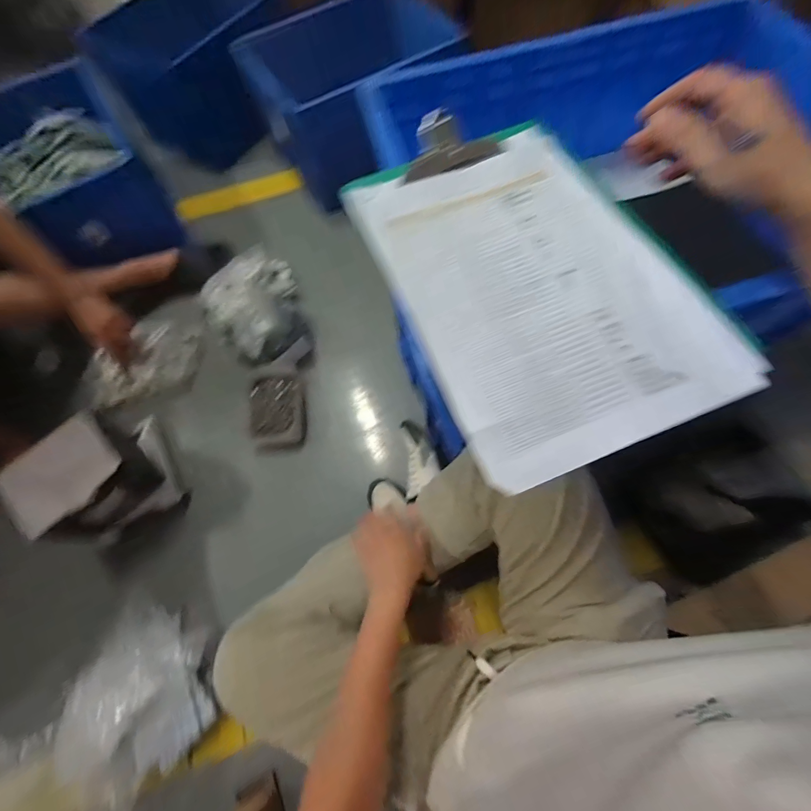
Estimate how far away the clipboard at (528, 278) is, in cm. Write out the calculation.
Edge pixels: (436, 109), (613, 454)
Physical size ≈ 33.4 cm
Size in pixels = sqrt((613 - 436)^2 + (454 - 109)^2) = 388 px
Focal length ≈ 350 px
Distance = focal length * physical size / size in pixels = 350 * 33.4 / 388 = 30.1 cm
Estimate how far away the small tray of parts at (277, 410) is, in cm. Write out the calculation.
Edge pixels: (279, 368), (279, 450)
Physical size ≈ 20.7 cm
Size in pixels = 450 - 368 = 82 px
Distance = focal length * physical size / size in pixels = 350 * 20.7 / 82 = 88.4 cm
